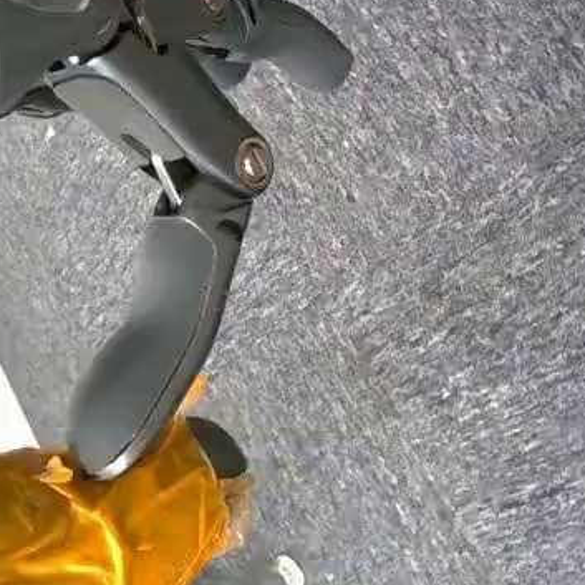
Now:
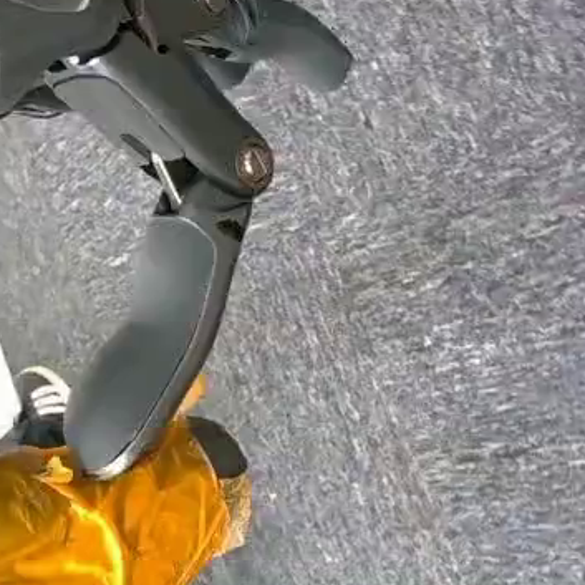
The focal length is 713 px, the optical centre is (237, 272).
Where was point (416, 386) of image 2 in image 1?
[444, 440]
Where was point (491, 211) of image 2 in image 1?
[477, 258]
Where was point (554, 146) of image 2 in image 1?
[520, 187]
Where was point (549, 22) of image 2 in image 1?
[489, 78]
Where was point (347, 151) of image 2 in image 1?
[336, 225]
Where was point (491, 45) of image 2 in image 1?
[443, 107]
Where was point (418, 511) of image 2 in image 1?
[472, 568]
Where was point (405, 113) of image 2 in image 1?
[381, 181]
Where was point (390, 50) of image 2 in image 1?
[356, 128]
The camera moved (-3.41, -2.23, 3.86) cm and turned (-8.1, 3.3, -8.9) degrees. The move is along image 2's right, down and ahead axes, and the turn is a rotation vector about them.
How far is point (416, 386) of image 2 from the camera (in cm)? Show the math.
Match in image 1: (444, 440)
Lens distortion: small
With the camera's turn undone = (444, 440) rotated by (8.1, -3.3, 8.9) degrees = (376, 361)
Shift in x = 376 − 416 = -40 px
Pixels from centre = 376 − 237 = 139 px
Depth = (focal length × move right − pixels from centre × move ahead) ÷ shift = (713 × (-3.41) − 139 × 3.86) ÷ (-40) = (-2431.33 − 536.54) ÷ (-40) = -2967.87 ÷ (-40) = 74.2 cm
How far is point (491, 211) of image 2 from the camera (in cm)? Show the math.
Match in image 1: (477, 258)
Lens distortion: small
With the camera's turn undone = (477, 258) rotated by (8.1, -3.3, 8.9) degrees = (441, 192)
Shift in x = 441 − 491 = -50 px
Pixels from centre = 441 − 237 = 204 px
Depth = (focal length × move right − pixels from centre × move ahead) ÷ shift = (713 × (-3.41) − 204 × 3.86) ÷ (-50) = (-2431.33 − 787.44) ÷ (-50) = -3218.77 ÷ (-50) = 64.4 cm
